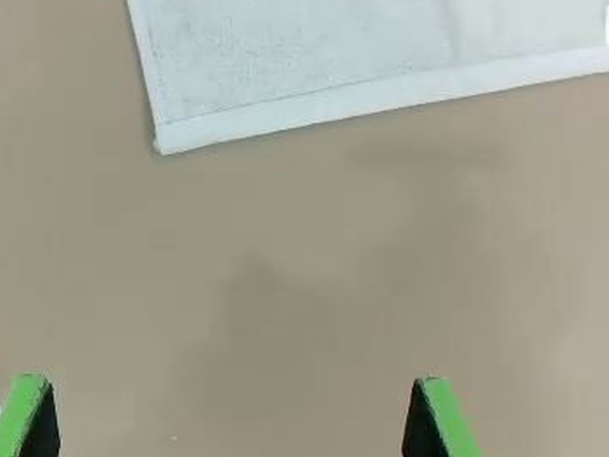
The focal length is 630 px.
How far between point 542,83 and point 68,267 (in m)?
0.291

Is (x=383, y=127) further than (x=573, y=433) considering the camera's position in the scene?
No

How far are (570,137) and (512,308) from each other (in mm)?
113

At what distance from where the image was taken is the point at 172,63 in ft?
0.989

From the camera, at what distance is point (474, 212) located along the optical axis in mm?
362

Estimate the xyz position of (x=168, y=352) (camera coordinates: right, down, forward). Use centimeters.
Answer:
(-7.4, 6.9, 33.8)

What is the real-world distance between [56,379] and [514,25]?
332 mm

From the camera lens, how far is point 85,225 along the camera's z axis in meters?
0.311

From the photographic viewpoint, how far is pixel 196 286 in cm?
33.3

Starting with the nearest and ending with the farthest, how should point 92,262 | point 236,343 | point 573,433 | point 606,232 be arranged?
point 92,262 → point 236,343 → point 606,232 → point 573,433

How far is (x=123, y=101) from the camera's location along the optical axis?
0.301 m

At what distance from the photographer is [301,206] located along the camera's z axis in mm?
336

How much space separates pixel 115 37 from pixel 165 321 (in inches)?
6.01

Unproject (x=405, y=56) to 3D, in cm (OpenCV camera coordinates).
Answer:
(5.6, -9.2, 32.9)

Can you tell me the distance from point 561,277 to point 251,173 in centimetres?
21.6

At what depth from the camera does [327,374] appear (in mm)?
365

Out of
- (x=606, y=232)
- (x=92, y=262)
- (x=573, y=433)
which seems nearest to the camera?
(x=92, y=262)

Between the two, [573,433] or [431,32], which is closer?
[431,32]

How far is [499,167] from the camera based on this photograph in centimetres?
35.9

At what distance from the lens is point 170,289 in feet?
1.081

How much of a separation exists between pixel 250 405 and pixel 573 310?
223mm

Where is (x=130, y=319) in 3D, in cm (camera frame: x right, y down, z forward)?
(-9.3, 5.0, 32.8)
